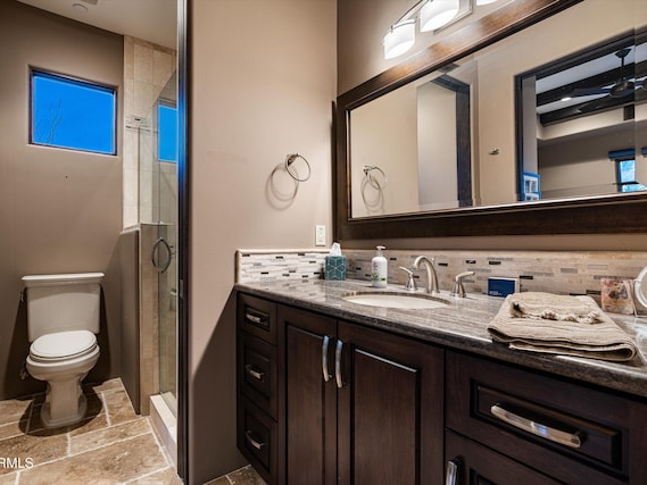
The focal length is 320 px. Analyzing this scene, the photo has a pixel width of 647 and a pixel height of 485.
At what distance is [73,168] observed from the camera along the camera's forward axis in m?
2.49

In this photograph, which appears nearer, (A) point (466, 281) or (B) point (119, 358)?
(A) point (466, 281)

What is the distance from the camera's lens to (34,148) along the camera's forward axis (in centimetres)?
234

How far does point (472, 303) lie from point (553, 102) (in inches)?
28.5

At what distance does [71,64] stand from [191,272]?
2391 millimetres

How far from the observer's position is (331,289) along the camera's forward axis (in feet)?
4.69

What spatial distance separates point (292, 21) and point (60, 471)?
8.53 feet

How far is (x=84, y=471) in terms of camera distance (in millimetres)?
1524

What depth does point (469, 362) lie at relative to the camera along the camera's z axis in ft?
2.19

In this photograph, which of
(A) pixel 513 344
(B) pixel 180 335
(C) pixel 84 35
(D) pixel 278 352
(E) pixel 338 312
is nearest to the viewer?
(A) pixel 513 344

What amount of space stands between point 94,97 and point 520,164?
128 inches

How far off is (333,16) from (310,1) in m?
0.17

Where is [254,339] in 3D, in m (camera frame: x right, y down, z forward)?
(-0.31, 0.43, 1.41)

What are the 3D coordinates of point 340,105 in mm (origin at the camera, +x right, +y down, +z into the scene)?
(99, -816, 1895)

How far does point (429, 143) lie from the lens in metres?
1.49

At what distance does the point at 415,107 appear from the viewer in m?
1.53

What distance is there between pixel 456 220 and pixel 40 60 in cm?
320

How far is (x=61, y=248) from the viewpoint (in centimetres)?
243

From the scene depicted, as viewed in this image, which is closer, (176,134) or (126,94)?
(176,134)

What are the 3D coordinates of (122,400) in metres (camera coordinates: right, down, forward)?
(-1.46, 1.14, 2.27)

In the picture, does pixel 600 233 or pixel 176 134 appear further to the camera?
pixel 176 134

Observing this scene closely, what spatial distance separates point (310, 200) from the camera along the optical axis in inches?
71.9

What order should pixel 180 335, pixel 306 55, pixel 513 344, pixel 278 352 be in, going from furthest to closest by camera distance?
pixel 306 55, pixel 180 335, pixel 278 352, pixel 513 344
